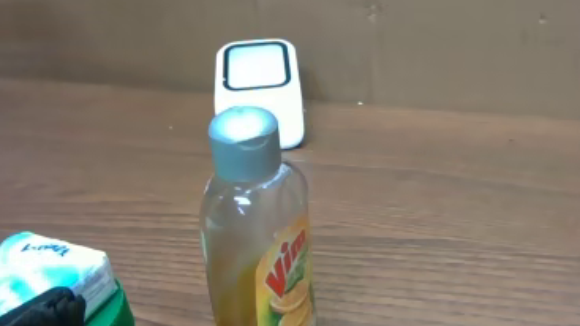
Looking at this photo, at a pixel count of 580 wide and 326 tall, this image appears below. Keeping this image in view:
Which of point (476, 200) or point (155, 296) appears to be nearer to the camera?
point (155, 296)

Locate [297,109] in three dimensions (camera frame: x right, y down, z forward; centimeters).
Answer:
(1.0, -5.6, 53.9)

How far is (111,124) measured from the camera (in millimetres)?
658

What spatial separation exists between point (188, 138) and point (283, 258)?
37.8 cm

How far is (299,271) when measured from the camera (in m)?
0.256

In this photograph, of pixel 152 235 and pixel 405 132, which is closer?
pixel 152 235

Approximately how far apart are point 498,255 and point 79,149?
457 mm

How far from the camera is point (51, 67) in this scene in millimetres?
828

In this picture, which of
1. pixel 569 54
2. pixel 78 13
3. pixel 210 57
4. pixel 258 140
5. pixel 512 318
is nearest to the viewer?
pixel 258 140

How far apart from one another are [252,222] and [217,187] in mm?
24

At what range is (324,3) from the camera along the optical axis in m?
0.608

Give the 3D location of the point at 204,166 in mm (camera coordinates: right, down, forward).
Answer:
(-85, 3, 541)

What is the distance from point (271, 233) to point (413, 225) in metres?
0.209

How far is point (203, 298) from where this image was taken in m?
0.373

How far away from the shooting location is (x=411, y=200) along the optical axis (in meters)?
0.450

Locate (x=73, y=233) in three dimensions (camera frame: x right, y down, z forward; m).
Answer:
(-0.178, 0.058, 0.459)

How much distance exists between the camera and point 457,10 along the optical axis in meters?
0.551

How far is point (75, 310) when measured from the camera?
100 millimetres

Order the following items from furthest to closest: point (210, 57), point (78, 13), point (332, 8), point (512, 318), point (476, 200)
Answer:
point (78, 13) → point (210, 57) → point (332, 8) → point (476, 200) → point (512, 318)

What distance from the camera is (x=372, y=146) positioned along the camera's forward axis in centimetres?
54.5

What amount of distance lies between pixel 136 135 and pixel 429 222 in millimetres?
365

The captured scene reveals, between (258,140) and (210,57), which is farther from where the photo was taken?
(210,57)

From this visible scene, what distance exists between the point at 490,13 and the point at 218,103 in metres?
0.312
